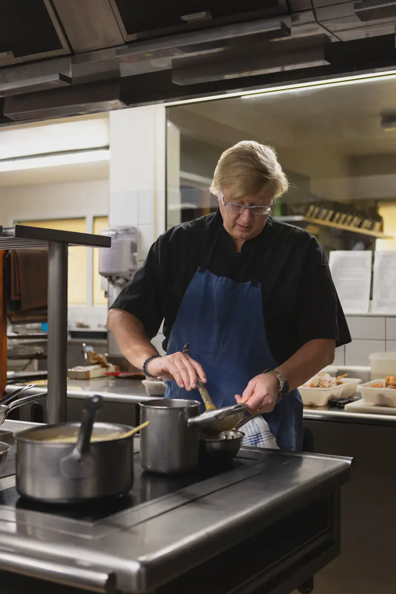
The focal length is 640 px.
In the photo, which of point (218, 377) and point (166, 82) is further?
point (218, 377)

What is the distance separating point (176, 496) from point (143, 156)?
331 cm

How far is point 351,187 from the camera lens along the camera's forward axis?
3475 mm

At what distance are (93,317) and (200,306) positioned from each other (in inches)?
212

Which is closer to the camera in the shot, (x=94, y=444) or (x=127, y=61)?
(x=94, y=444)

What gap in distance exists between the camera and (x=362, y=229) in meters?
3.46

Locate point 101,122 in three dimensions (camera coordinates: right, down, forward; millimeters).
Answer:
(-737, -1331, 4848)

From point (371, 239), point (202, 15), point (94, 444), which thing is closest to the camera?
point (94, 444)

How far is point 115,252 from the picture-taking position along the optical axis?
3990mm

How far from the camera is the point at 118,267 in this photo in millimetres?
4023

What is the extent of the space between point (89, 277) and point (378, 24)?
258 inches

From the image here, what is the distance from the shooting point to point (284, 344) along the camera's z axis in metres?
2.03

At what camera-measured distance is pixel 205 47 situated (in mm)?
1358

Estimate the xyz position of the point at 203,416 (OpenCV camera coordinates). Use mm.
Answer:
(10, 222, 1184)

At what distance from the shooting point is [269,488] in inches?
45.0

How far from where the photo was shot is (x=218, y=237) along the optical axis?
6.95 ft

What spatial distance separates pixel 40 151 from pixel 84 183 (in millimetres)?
2167

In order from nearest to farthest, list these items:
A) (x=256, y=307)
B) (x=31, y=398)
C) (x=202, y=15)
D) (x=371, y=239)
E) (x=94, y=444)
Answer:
(x=94, y=444), (x=202, y=15), (x=31, y=398), (x=256, y=307), (x=371, y=239)

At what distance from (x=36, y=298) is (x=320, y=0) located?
3.06m

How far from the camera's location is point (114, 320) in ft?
6.85

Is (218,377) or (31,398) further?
(218,377)

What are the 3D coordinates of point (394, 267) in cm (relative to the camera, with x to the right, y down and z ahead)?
(105, -16, 341)

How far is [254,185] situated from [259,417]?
707 mm
